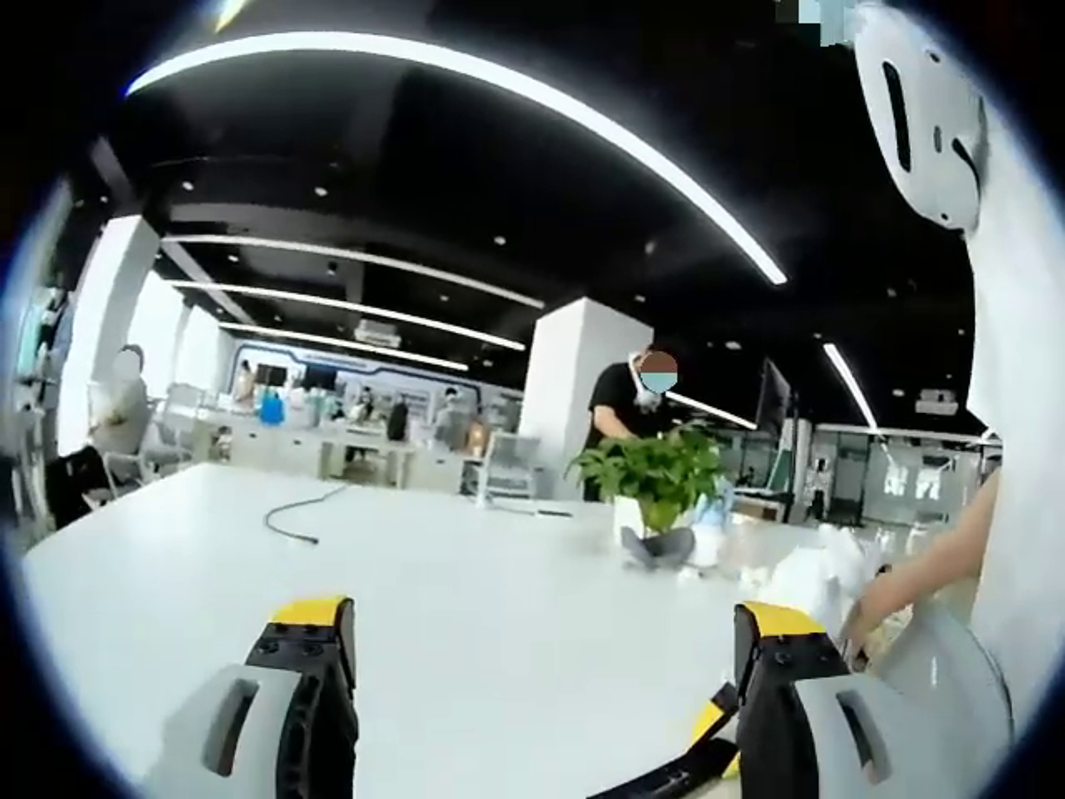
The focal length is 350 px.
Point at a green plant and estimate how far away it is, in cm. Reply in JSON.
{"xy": [671, 470], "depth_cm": 74.3}
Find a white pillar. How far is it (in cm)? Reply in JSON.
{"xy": [583, 337], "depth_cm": 338.8}
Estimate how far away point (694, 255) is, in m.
2.48
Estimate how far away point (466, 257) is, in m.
2.91
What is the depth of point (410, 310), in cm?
434.5
